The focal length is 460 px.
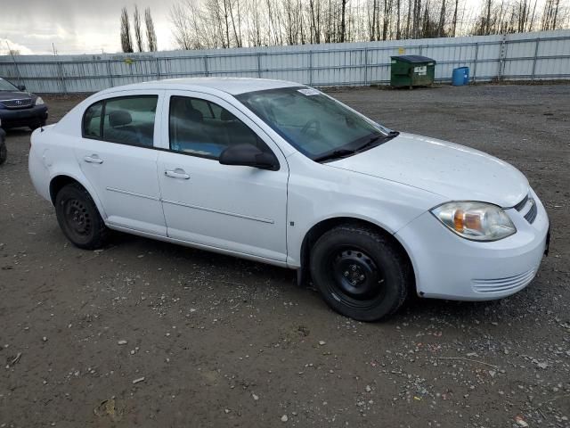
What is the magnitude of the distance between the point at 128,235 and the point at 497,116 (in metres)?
10.6

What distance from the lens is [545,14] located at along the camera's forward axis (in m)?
28.7

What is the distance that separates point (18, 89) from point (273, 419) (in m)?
13.2

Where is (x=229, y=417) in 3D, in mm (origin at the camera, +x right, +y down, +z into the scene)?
(-298, 1091, 2482)

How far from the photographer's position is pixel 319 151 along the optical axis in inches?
134

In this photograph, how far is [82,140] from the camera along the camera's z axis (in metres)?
4.37

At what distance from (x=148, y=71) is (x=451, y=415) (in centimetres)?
2456

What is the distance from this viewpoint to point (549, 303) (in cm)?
336

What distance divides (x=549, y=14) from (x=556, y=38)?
10.4 m

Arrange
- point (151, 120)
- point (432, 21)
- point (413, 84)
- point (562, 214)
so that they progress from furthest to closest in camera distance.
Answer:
point (432, 21) → point (413, 84) → point (562, 214) → point (151, 120)

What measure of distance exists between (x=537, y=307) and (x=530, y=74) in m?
21.6

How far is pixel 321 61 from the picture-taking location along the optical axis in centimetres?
2286

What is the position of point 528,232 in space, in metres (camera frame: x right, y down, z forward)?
(1.55, 0.12, 2.95)

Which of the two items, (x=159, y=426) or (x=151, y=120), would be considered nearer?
(x=159, y=426)

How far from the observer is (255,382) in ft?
8.99

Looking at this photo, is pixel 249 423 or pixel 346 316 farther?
pixel 346 316

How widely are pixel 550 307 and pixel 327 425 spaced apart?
1.97 meters

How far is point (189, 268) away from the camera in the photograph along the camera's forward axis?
4203 mm

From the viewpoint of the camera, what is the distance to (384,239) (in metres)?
3.02

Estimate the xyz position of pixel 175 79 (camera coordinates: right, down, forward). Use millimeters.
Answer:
(-1018, -1240, 4285)

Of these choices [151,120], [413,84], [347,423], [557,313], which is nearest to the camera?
[347,423]

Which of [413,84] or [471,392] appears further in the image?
[413,84]

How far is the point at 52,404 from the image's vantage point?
103 inches
